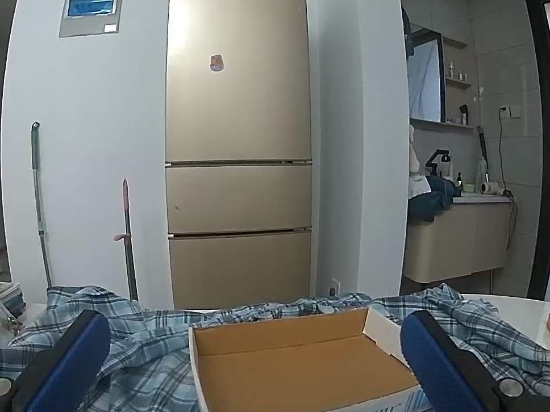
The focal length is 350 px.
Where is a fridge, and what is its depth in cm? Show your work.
Pixel: (236, 70)
Edge pixels: (166, 133), (310, 133)
Apparent size = 310 − 166 = 144 px
Actual size ≈ 51.5 cm
Distance = focal length × actual size / apparent size = 350 × 51.5 / 144 = 125.2 cm
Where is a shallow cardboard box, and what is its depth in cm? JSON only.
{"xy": [292, 382], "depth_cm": 34.4}
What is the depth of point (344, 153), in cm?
156.2
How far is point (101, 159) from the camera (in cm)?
156.9
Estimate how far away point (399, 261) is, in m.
1.50
